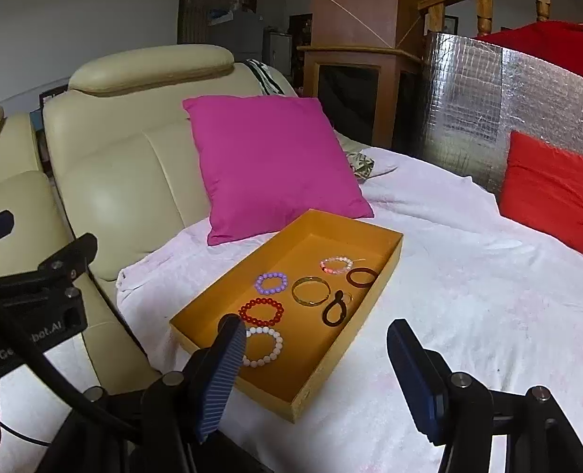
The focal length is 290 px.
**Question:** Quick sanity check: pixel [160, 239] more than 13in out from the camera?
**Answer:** yes

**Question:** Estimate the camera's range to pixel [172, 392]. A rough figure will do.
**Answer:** about 3in

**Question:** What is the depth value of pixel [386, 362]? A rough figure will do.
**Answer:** about 14in

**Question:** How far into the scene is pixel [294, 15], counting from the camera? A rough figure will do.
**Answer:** about 166in

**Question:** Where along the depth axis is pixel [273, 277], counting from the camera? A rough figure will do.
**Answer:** about 19in

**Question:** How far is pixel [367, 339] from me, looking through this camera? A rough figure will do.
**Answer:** about 15in

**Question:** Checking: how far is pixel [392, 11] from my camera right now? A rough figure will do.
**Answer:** about 30in

